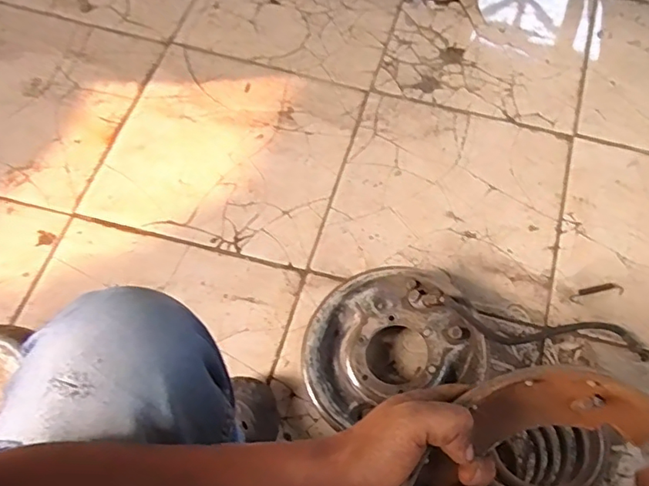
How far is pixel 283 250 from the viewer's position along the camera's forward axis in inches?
35.67

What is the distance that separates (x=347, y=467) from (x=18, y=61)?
3.711ft

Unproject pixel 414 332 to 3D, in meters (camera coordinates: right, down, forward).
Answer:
(0.143, 0.141, 0.800)

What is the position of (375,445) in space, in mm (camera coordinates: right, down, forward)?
(29, 113, 279)

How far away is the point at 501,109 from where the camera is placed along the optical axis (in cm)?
101.6

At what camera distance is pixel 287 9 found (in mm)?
1187

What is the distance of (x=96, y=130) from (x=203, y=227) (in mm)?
285

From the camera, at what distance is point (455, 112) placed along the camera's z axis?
1.034 metres

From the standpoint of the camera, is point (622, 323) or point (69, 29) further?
point (69, 29)

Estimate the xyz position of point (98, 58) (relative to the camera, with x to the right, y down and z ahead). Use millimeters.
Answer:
(-412, -337, 1125)

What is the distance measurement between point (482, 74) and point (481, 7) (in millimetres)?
178

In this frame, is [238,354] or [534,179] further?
[534,179]

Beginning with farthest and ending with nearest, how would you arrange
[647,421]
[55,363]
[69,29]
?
[69,29], [55,363], [647,421]

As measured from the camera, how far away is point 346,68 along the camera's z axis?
1.096 meters

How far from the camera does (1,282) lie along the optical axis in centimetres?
90.4

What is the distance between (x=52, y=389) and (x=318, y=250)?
57.7 cm

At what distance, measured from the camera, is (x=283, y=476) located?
0.288 meters

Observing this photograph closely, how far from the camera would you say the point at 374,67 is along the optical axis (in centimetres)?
109.5

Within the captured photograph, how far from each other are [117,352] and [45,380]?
0.152 feet

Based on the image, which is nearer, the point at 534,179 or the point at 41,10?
the point at 534,179

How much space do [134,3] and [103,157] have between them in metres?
0.393

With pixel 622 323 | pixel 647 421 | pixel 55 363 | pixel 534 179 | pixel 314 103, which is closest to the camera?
pixel 647 421

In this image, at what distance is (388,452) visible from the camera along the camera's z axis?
0.903 ft
